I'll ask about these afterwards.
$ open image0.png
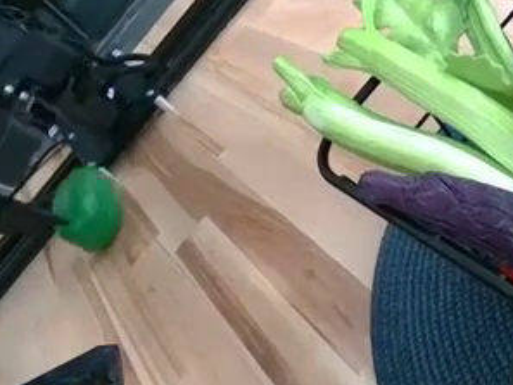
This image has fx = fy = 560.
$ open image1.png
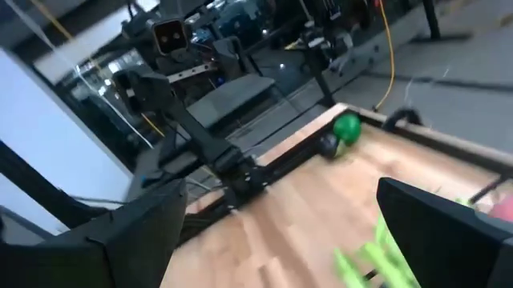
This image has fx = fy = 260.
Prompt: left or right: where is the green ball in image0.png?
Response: left

